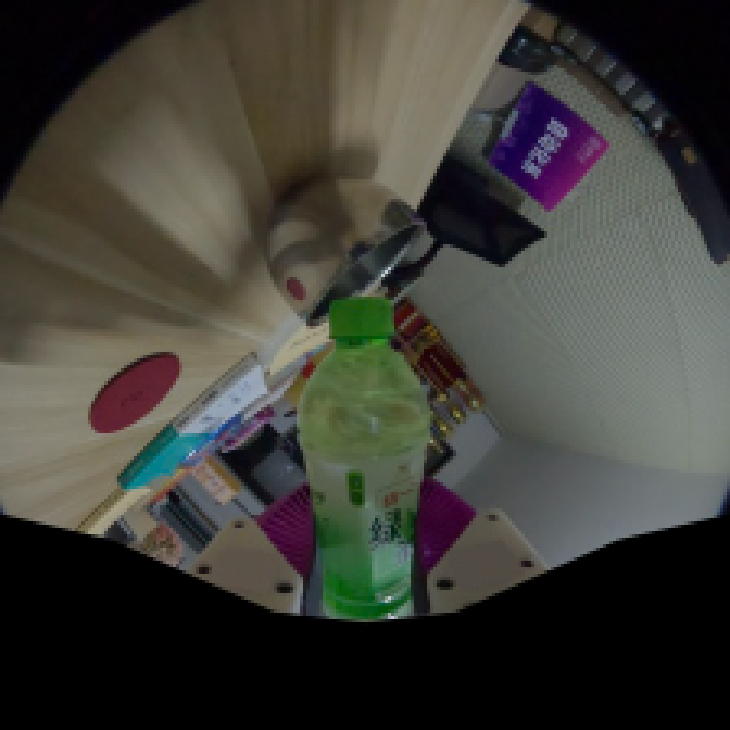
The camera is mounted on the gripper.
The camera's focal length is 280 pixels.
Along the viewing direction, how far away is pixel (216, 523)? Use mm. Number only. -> 3042
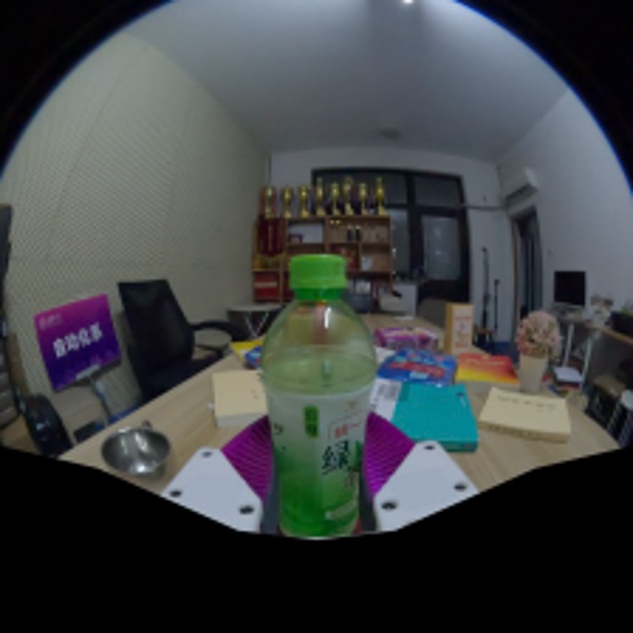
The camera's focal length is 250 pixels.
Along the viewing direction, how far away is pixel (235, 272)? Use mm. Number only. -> 2734
